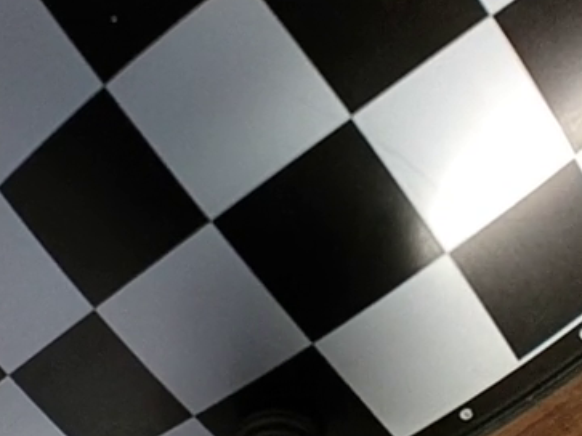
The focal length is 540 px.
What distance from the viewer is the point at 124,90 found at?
9.2 centimetres

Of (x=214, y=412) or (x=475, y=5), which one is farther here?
(x=214, y=412)

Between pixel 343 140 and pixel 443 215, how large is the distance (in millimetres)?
23

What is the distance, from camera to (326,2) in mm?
87

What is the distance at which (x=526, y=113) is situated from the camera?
0.091m

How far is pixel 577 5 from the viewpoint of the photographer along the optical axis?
0.281ft

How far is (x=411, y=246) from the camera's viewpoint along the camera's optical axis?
99mm

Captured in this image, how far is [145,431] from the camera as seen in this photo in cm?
11.2

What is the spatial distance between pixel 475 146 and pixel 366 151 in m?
0.020

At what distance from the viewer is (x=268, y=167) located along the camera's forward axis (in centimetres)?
9.5

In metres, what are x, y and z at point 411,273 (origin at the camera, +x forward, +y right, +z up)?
(0.100, 0.023, -0.011)

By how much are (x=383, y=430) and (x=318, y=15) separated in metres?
0.086

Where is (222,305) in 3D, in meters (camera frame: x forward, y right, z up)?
(0.103, -0.013, -0.017)

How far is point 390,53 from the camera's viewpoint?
89mm

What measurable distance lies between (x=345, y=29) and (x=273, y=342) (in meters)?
0.060

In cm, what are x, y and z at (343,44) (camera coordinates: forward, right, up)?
(8.9, 0.9, 3.0)

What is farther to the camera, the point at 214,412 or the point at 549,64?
the point at 214,412

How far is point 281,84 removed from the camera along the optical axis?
9.1cm

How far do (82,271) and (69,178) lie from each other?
0.062ft
